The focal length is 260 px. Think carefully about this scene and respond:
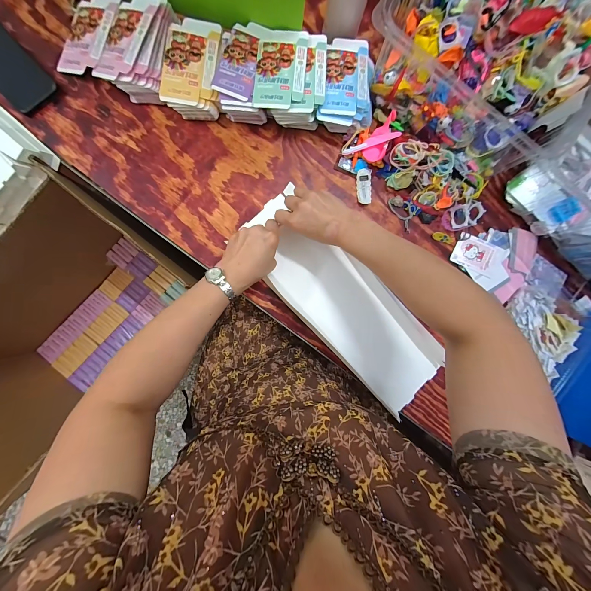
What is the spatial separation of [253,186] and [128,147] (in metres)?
0.229

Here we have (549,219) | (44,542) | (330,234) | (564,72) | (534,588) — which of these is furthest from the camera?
(549,219)

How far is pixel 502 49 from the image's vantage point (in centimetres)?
42.6

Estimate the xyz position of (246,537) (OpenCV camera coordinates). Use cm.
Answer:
(-3.2, 16.0, 17.4)

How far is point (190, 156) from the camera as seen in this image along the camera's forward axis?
0.470m

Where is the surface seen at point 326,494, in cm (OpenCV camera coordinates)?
(2.4, 15.5, 20.4)

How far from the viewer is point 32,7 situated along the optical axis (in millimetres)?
448

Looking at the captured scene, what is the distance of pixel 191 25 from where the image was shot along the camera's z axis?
43.5cm

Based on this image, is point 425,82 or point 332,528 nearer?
point 332,528

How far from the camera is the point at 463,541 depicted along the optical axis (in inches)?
6.60

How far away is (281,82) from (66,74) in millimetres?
376

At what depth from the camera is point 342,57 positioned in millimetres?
452

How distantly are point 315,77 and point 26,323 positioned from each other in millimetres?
895

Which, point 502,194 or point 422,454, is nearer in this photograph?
point 422,454

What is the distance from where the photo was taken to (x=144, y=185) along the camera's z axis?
0.462 meters

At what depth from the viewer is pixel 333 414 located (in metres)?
0.267

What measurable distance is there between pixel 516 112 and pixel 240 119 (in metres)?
0.503

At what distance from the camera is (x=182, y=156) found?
0.469m

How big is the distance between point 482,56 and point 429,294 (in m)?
0.469

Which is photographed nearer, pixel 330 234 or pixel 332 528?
pixel 332 528

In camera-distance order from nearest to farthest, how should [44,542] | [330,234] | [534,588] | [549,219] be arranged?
[534,588] < [44,542] < [330,234] < [549,219]

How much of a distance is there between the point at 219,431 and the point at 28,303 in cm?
68.4

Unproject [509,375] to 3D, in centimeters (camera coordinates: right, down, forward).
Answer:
(20.0, 7.4, 23.9)
